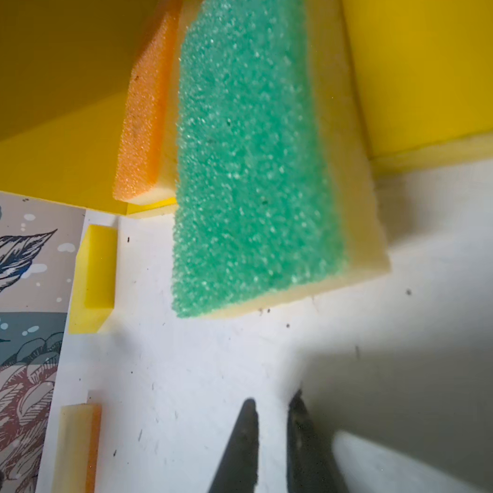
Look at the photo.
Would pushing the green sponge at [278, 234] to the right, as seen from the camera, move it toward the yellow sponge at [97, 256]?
no
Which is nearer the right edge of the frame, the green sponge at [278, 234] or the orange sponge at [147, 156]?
the green sponge
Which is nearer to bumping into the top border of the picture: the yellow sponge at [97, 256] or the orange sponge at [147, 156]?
the orange sponge
